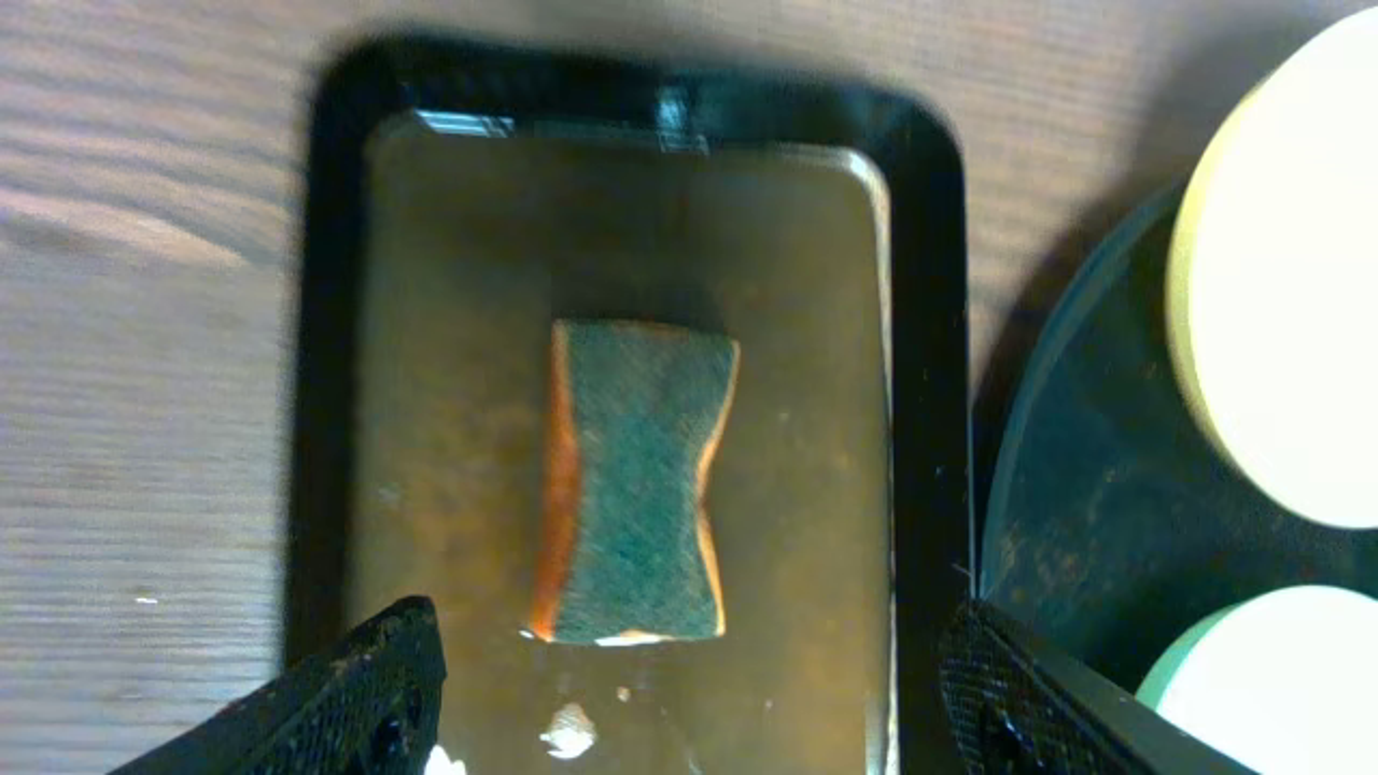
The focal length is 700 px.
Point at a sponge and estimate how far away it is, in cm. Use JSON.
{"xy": [642, 375], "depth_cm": 19.8}
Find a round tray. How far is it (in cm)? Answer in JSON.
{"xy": [1135, 539], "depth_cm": 26.1}
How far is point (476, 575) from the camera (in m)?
0.213
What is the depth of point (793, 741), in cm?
22.9
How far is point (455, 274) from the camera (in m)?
0.219
